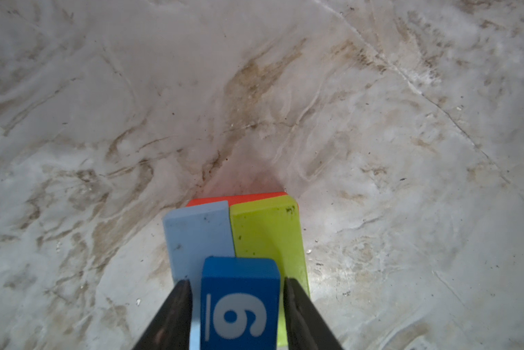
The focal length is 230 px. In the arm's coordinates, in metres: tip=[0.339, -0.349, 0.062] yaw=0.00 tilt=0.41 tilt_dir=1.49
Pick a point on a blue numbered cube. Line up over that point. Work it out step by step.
Blue numbered cube: at (239, 314)
Going straight down, the gripper lands at: (238, 297)
Gap right in the picture ≈ 0.000 m
Gap up in the picture ≈ 0.000 m
Picture right, in the arm's axes = (cos(yaw), sin(yaw)) = (cos(0.00), sin(0.00)) = (1.000, 0.000)
Picture up, in the arm's axes = (-sin(yaw), cos(yaw)) = (0.000, 1.000)
Move = gap right × picture right + gap up × picture up = 0.000 × (1.000, 0.000) + 0.000 × (0.000, 1.000) = (0.000, 0.000) m
New position = tip + move = (0.339, -0.349) + (0.000, 0.000) = (0.339, -0.349) m
Length of the move = √(0.000² + 0.000²) = 0.000 m
Lined up before the move (within 0.02 m)? 0.000 < 0.02, so yes
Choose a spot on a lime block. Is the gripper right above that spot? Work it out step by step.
Lime block: at (266, 236)
Going straight down, the gripper lands at: (238, 297)
Gap right in the picture ≈ 0.013 m
Gap up in the picture ≈ 0.020 m
Picture right, in the arm's axes = (cos(yaw), sin(yaw)) = (cos(0.00), sin(0.00)) = (1.000, 0.000)
Picture up, in the arm's axes = (-sin(yaw), cos(yaw)) = (0.000, 1.000)
Move = gap right × picture right + gap up × picture up = 0.013 × (1.000, 0.000) + 0.020 × (0.000, 1.000) = (0.013, 0.020) m
New position = tip + move = (0.339, -0.349) + (0.013, 0.020) = (0.352, -0.329) m
Length of the move = √(0.013² + 0.020²) = 0.024 m
Lined up (within 0.02 m)? 0.024 ≥ 0.02, so no
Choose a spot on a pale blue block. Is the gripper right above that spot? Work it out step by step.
Pale blue block: at (198, 239)
Going straight down, the gripper lands at: (238, 297)
Gap right in the picture ≈ -0.017 m
Gap up in the picture ≈ 0.020 m
Picture right, in the arm's axes = (cos(yaw), sin(yaw)) = (cos(0.00), sin(0.00)) = (1.000, 0.000)
Picture up, in the arm's axes = (-sin(yaw), cos(yaw)) = (0.000, 1.000)
Move = gap right × picture right + gap up × picture up = -0.017 × (1.000, 0.000) + 0.020 × (0.000, 1.000) = (-0.017, 0.020) m
New position = tip + move = (0.339, -0.349) + (-0.017, 0.020) = (0.322, -0.329) m
Length of the move = √((-0.017)² + 0.020²) = 0.026 m
Lined up (within 0.02 m)? 0.026 ≥ 0.02, so no
